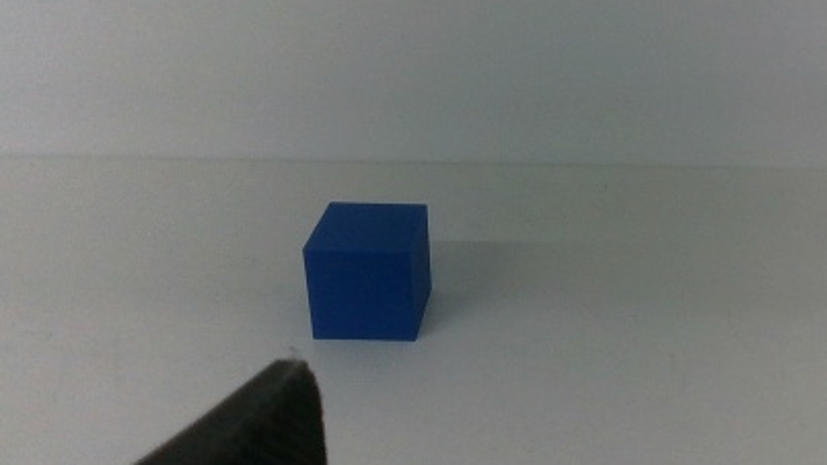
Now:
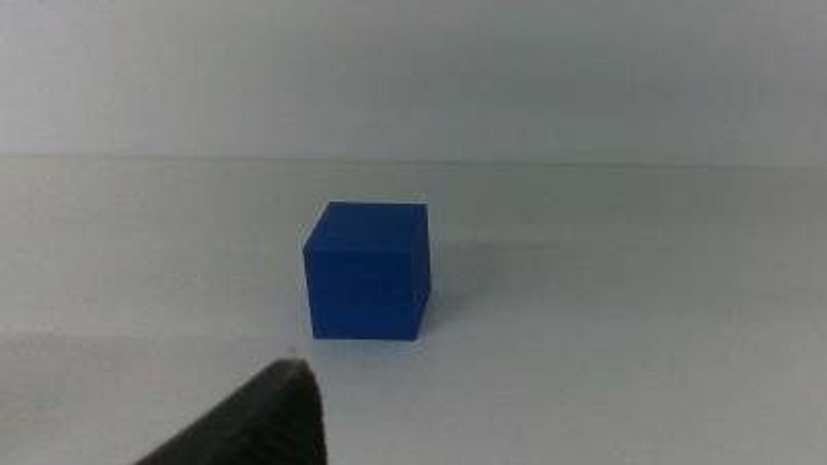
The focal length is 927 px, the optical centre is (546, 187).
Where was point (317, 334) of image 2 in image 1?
[317, 334]
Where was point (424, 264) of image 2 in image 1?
[424, 264]
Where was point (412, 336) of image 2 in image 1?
[412, 336]
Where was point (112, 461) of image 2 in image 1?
[111, 462]
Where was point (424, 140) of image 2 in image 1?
[424, 141]
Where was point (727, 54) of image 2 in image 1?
[727, 54]
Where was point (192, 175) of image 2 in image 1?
[191, 176]
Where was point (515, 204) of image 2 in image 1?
[515, 205]
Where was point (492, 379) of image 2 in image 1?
[493, 380]
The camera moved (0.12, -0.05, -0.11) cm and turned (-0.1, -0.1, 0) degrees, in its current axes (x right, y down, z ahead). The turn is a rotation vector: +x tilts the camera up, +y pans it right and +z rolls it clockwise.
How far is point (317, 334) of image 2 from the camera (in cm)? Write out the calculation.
In image 1: (317, 334)
Lens distortion: small
With the camera's turn undone = (317, 334) rotated by (0.1, 0.1, 0) degrees = (319, 332)
Shift in x = 319 - 317 = 2 px, too small to triangulate
Depth by eye ≈ 45.8 cm
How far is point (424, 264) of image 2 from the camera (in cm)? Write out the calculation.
In image 1: (424, 264)
Lens distortion: small
With the camera's turn undone = (424, 264) rotated by (0.1, 0.1, 0) degrees = (426, 262)
Shift in x = 426 - 424 = 2 px, too small to triangulate
Depth by eye ≈ 47.7 cm
